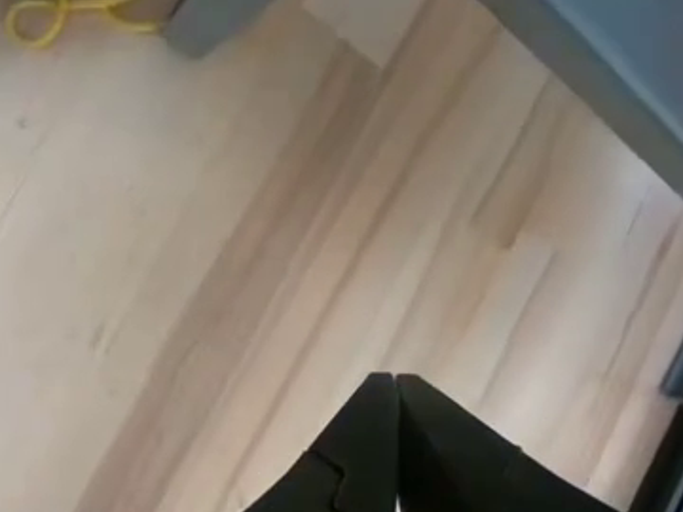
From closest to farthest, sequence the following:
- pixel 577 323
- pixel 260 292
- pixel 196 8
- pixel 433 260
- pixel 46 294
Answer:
1. pixel 196 8
2. pixel 46 294
3. pixel 260 292
4. pixel 433 260
5. pixel 577 323

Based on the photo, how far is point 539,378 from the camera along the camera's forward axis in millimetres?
303

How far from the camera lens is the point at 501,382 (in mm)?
293

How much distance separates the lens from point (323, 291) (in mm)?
251

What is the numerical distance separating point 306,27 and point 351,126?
0.041 m

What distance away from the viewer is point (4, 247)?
204 millimetres

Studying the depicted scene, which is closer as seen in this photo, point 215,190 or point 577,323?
point 215,190

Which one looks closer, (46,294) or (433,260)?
(46,294)

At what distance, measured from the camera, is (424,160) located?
10.44 inches

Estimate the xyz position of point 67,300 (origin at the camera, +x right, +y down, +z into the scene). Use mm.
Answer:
(-95, 16, 212)

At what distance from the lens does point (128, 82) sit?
0.707 feet

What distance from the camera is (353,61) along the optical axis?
0.249 m

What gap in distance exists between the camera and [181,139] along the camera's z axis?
224mm

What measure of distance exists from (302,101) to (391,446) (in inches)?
7.36

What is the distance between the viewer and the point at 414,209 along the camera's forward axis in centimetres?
26.5

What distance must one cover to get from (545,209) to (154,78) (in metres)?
0.184

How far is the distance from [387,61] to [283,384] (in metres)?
0.138

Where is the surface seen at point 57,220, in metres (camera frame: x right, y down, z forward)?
(-0.096, -0.012, 0.210)

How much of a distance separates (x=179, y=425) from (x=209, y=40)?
5.45 inches

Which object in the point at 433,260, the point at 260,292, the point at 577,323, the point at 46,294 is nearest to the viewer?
the point at 46,294

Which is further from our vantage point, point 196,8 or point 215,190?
point 215,190

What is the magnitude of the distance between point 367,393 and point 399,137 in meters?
0.180

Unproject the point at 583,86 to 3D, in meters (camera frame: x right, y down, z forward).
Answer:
(0.044, -0.031, 0.113)
